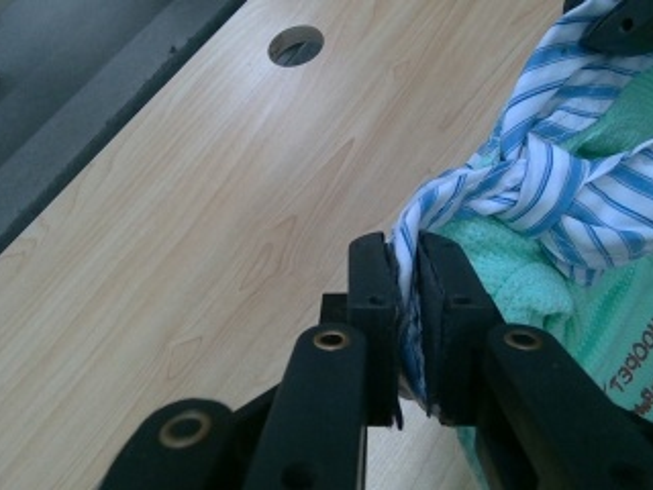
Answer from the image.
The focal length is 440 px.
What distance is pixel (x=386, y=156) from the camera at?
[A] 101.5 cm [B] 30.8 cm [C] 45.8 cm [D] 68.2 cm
[B]
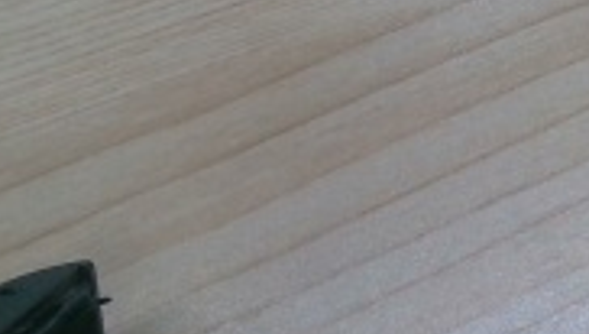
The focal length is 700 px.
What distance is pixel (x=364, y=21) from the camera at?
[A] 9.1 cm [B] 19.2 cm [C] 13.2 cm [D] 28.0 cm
[C]
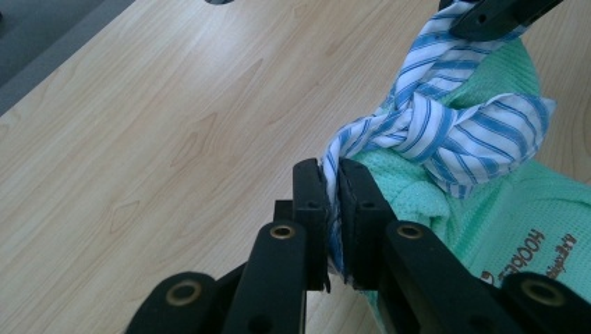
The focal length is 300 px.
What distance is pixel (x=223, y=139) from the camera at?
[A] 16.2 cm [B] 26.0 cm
[B]
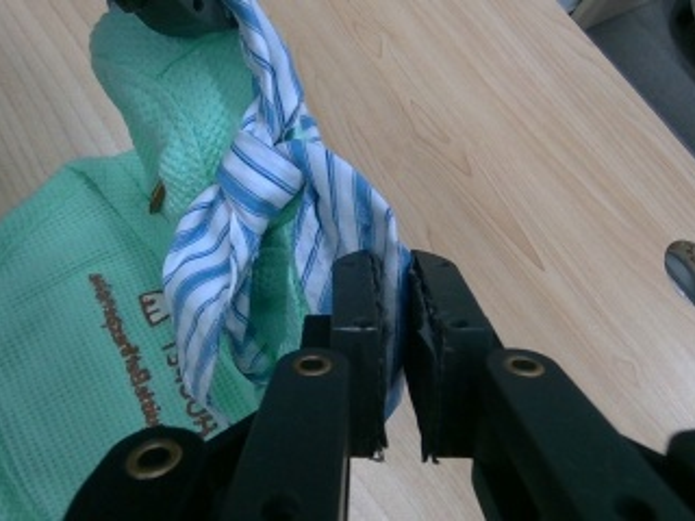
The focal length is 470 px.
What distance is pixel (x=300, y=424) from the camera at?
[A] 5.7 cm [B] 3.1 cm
[A]
